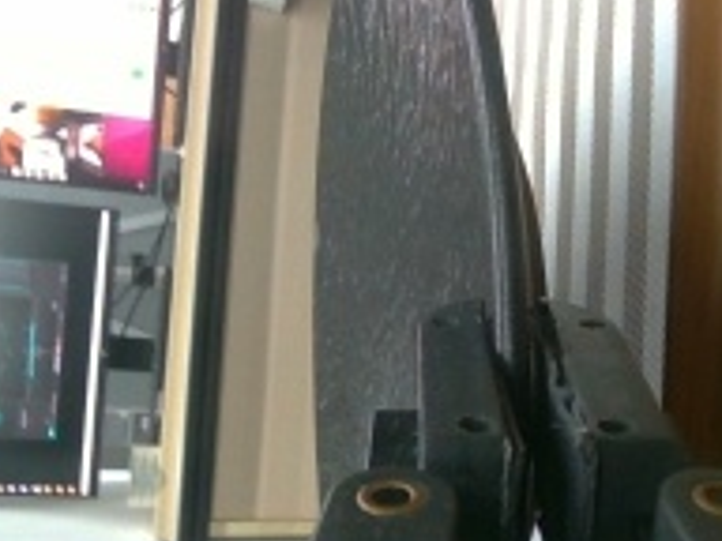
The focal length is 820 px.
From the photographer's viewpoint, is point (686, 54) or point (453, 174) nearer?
point (453, 174)

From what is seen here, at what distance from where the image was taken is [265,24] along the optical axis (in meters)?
1.471

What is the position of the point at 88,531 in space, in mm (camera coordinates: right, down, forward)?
(-472, 457, 1437)

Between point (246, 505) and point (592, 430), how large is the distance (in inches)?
54.64

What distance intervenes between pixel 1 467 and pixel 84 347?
0.288 metres

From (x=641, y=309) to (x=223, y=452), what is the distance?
1253 millimetres

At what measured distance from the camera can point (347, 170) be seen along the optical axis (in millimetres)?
251

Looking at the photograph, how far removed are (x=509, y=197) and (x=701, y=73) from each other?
0.377 feet

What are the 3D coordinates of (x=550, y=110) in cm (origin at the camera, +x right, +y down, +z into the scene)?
(6.9, -5.7, 29.2)

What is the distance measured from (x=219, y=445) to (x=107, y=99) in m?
0.775

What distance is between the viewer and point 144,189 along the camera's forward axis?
1742 mm

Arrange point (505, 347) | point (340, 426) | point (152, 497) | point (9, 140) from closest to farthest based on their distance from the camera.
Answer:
point (505, 347)
point (340, 426)
point (152, 497)
point (9, 140)

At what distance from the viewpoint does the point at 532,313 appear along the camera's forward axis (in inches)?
4.18

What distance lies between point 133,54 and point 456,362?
176.9 cm

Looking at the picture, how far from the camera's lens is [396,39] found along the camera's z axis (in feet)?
0.649

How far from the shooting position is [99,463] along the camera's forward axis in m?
1.726

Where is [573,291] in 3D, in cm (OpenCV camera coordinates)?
(6.9, 0.7, 26.0)

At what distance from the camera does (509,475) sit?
0.078 m

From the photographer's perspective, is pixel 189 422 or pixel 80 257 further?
pixel 80 257

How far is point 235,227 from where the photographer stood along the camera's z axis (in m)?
1.436

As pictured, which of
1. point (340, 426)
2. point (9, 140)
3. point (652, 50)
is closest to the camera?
point (652, 50)

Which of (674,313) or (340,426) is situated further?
(340,426)

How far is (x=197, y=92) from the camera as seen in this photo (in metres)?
1.332
